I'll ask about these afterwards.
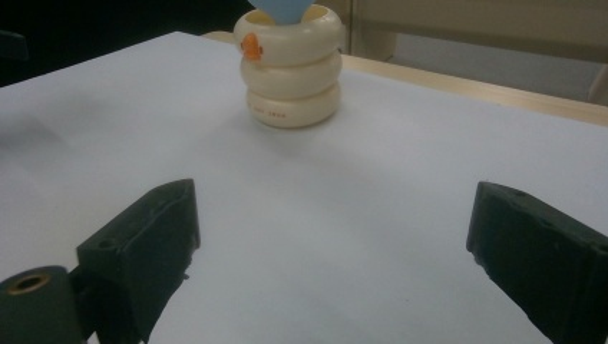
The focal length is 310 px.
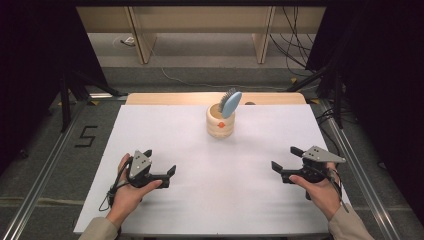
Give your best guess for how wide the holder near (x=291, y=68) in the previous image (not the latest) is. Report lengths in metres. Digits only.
0.097
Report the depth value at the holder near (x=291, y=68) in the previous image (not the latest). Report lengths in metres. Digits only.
0.280
